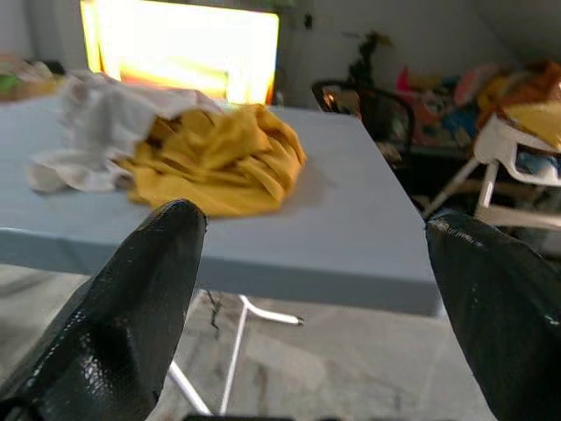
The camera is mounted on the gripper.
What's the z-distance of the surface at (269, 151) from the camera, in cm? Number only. 43.4
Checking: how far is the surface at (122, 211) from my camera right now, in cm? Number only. 36.7
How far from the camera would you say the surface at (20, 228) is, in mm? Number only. 323
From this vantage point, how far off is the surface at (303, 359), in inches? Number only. 43.3
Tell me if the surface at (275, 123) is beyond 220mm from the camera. Yes.
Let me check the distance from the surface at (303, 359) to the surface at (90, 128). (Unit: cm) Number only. 92.3
